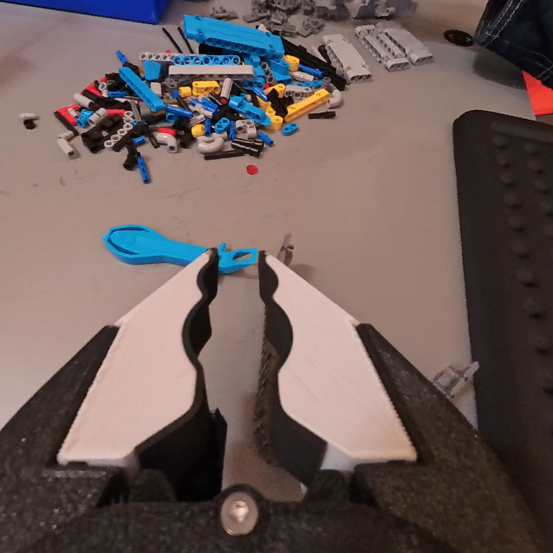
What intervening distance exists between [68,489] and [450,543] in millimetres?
61

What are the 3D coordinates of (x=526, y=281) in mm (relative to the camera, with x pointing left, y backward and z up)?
(-147, -224, -4)

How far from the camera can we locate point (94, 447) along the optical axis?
60mm

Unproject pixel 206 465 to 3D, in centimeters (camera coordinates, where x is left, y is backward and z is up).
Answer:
(3.4, -15.9, -9.1)

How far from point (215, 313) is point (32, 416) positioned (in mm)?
140

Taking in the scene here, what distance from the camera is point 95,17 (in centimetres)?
35.3

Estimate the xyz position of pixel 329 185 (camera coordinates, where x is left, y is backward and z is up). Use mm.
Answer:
(-39, -273, 68)

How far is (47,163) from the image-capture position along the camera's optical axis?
24.4cm

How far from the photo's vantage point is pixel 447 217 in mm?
271

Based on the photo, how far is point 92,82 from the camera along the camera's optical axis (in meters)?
0.298

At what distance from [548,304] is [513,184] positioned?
0.097 meters

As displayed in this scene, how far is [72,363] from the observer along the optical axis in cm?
7.7

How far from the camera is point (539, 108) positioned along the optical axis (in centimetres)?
163.3

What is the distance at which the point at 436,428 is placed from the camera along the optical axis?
0.070 m

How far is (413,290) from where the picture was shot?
23.3cm
